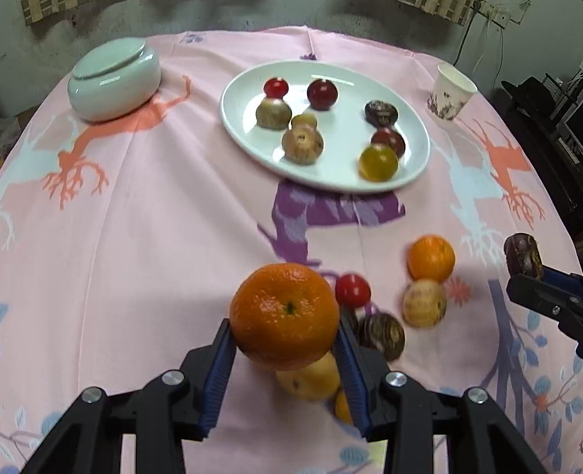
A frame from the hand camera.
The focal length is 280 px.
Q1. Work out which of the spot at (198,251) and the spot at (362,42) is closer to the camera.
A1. spot at (198,251)

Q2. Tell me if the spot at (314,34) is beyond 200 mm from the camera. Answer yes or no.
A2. Yes.

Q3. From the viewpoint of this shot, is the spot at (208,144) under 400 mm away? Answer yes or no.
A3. Yes.

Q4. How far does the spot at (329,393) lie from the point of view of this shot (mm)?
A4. 163

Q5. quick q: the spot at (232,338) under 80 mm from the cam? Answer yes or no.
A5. No.

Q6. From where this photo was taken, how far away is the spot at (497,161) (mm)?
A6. 363

